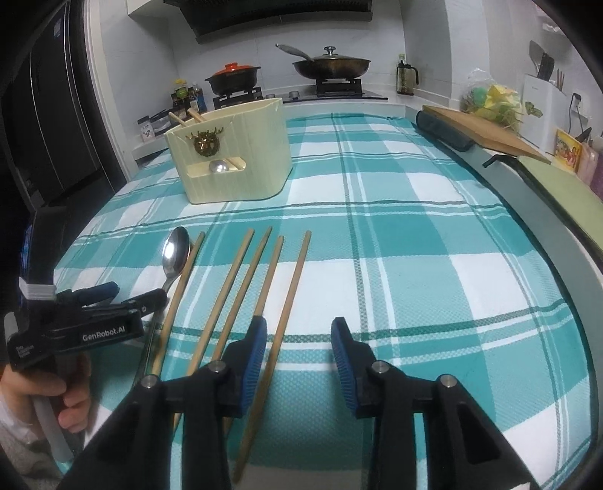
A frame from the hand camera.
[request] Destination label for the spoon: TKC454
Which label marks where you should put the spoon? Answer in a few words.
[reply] Label TKC454
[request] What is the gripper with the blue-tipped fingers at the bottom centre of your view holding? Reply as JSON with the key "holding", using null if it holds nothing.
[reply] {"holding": null}
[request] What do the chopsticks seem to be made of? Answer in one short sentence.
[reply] They seem to be made of wood or bamboo.
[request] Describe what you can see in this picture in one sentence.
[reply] A kitchen counter covered with a teal and white checked cloth holds a spoon, several chopsticks and a cream container, with pans on a stove behind and grippers in the foreground.
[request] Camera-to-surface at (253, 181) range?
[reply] Looks like 11.3 inches.
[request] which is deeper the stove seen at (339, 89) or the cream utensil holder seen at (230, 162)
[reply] The stove, by depth.
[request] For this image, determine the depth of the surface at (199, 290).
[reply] Around 8.1 inches.
